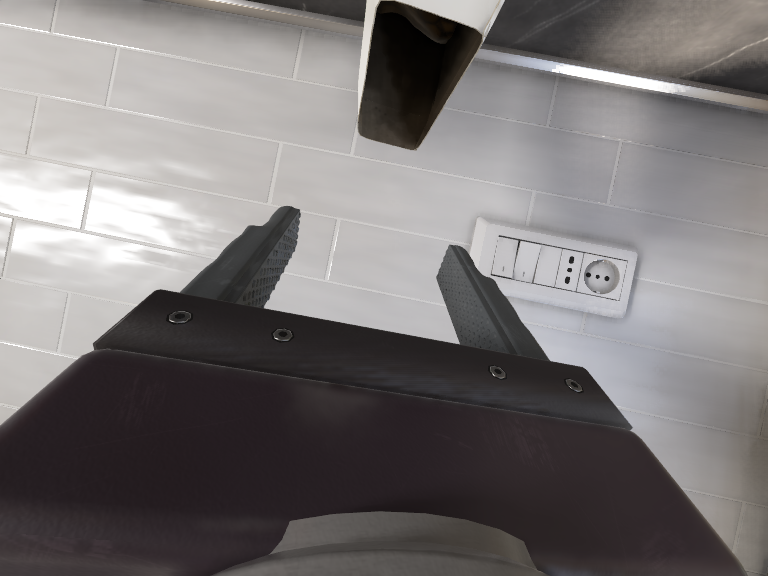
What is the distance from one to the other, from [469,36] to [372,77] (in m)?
0.074

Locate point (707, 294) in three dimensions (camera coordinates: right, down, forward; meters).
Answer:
(0.367, 0.007, 0.357)

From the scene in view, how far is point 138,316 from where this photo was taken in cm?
6.2

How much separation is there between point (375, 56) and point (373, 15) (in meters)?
0.117

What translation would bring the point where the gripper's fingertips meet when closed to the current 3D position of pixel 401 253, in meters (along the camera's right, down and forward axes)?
(0.027, -0.016, 0.183)

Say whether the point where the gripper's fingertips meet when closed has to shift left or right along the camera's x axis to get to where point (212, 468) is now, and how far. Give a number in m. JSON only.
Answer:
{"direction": "left", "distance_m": 0.016}

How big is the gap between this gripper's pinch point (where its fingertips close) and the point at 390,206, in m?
0.197

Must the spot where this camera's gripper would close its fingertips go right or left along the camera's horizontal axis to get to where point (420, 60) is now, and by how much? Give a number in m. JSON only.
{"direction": "right", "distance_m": 0.032}

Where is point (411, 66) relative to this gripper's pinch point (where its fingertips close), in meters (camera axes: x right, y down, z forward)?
(0.026, -0.130, 0.036)

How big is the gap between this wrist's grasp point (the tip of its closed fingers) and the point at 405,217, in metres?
0.194

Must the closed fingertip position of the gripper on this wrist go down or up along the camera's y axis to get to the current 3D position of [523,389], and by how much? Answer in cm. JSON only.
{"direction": "down", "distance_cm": 4.8}

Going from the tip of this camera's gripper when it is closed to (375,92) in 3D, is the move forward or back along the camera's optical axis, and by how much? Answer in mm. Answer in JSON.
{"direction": "forward", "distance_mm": 32}

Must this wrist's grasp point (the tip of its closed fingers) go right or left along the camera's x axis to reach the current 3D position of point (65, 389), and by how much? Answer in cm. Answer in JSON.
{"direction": "left", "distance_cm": 4.0}

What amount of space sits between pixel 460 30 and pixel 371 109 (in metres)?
0.069

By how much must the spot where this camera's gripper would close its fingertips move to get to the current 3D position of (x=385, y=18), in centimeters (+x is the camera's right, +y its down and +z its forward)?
(0.8, -16.0, 3.2)

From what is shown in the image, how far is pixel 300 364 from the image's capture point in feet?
0.203

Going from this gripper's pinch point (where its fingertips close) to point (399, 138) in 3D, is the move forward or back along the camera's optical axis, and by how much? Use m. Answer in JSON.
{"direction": "forward", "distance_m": 0.032}

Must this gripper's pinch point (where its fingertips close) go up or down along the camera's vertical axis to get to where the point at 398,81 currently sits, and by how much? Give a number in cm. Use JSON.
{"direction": "up", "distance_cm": 11.9}

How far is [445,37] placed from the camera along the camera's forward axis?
207 millimetres

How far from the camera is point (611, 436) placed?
0.065 meters
